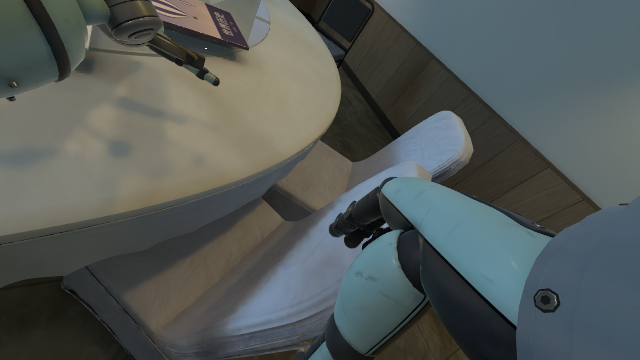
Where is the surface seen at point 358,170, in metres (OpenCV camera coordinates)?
(0.178, -0.044, 1.152)

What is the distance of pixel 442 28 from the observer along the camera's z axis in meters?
2.547

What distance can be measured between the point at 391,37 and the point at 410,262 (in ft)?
11.593

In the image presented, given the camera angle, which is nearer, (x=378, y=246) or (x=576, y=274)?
(x=576, y=274)

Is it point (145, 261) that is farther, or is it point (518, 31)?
point (518, 31)

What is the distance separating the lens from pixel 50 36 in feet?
0.598

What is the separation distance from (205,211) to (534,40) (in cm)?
269.6

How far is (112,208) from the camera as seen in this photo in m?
0.308

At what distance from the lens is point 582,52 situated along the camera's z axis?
1757mm

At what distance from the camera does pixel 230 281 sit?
56.3cm

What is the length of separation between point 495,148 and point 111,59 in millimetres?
2544

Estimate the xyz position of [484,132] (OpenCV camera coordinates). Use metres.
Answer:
(1.466, -0.423, 2.218)

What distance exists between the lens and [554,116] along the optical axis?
1865 millimetres

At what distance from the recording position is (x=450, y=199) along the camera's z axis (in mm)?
86

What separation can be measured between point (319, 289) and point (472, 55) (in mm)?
2819

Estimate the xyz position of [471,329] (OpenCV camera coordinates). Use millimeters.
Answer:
(34, 34, 56)

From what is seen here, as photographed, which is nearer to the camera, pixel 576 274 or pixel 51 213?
pixel 576 274

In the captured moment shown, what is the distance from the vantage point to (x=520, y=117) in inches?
79.79

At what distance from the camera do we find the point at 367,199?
153 millimetres

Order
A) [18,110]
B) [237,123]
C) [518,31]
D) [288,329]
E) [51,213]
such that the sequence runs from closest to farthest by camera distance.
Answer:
[288,329] < [51,213] < [18,110] < [237,123] < [518,31]

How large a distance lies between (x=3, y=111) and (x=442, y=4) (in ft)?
10.727

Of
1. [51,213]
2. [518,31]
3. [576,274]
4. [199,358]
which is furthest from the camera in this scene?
[518,31]

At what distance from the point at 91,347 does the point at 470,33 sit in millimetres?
3232
